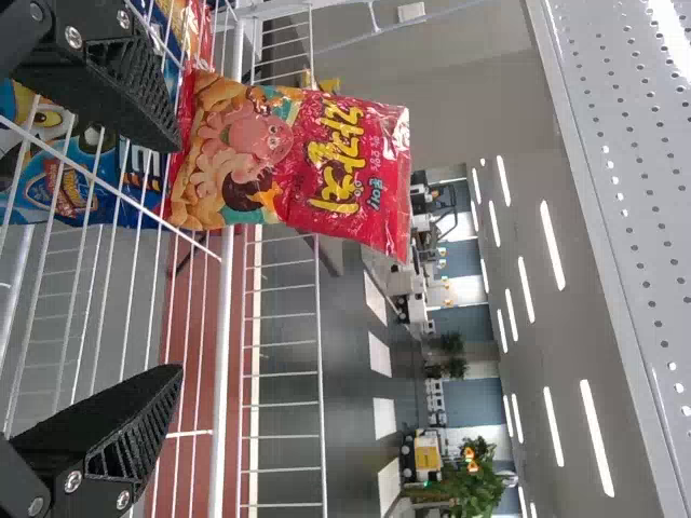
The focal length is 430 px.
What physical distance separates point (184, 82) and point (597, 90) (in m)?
0.395

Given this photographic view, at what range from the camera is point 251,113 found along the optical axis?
1.214 ft

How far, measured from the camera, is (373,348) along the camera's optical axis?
19.777 ft

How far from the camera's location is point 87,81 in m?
0.112

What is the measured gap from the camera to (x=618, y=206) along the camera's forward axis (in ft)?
1.176

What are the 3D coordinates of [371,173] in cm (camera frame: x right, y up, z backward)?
(2.0, 7.6, -38.7)

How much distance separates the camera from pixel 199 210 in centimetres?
35.7

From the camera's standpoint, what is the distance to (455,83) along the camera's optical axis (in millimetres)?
1968

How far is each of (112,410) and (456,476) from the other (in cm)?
818.2

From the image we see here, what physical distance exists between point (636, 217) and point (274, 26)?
1245 mm

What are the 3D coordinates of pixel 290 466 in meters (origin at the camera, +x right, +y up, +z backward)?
(-0.404, -1.435, -2.878)

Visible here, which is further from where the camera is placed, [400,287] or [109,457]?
[400,287]

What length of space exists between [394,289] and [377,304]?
1252 millimetres

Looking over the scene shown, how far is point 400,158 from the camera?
416 mm

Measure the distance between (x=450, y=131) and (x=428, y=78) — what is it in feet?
1.393

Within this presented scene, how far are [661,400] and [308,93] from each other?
379 mm

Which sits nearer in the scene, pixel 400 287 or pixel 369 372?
pixel 369 372

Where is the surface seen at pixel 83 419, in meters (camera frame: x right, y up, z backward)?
(-0.075, -0.046, -0.119)

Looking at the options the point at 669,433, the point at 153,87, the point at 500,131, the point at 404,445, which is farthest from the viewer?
the point at 404,445

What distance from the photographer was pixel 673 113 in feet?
1.240

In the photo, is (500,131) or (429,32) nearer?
(429,32)

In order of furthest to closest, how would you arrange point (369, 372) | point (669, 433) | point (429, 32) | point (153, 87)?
point (369, 372) → point (429, 32) → point (669, 433) → point (153, 87)

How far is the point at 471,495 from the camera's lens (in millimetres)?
6811
